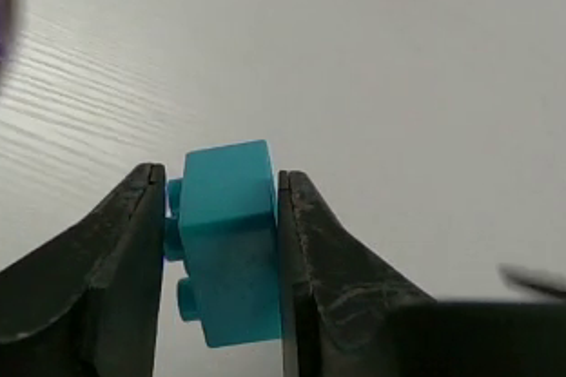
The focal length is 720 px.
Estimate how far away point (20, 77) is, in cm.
37.3
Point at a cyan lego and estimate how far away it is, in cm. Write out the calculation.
Pixel: (220, 222)
Edges: (217, 147), (226, 344)
Apparent size = √((226 - 217)² + (344 - 147)²) = 197 px
True size ≈ 4.1 cm
Depth = focal length × true size / apparent size = 720 × 4.1 / 197 = 15.0 cm
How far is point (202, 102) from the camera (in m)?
0.424
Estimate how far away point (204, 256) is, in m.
0.140
